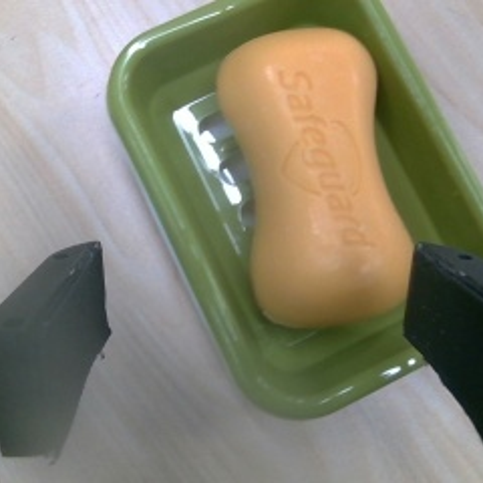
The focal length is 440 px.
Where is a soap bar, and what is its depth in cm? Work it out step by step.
Location: (331, 252)
Edges: (289, 32), (342, 322)
Apparent size = sqrt((342 - 289)^2 + (322 - 32)^2) = 295 px
Physical size: about 8.9 cm
Depth = focal length * physical size / apparent size = 440 * 8.9 / 295 = 13.3 cm
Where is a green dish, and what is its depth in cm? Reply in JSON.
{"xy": [304, 371], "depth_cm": 14.2}
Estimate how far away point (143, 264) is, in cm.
16.3
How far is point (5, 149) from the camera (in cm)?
16.7
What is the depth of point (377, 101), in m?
0.15
